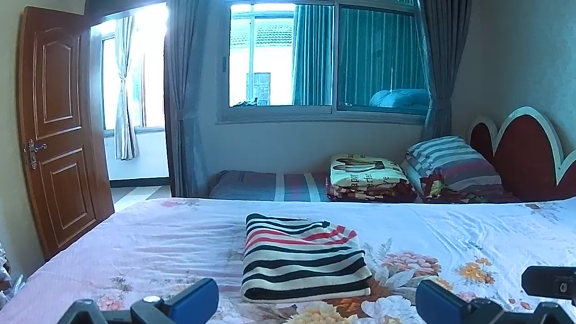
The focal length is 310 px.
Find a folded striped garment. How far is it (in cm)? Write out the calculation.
Location: (303, 259)
Opposite edges: (244, 257), (367, 266)
Size in pixels = √((367 - 244)² + (266 - 257)²) = 123 px
Real size ≈ 20.1 cm
Distance from the camera = focal length × real size / size in pixels = 310 × 20.1 / 123 = 50.7 cm
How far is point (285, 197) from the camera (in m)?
1.759
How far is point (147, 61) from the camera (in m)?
3.056
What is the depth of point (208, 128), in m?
2.085
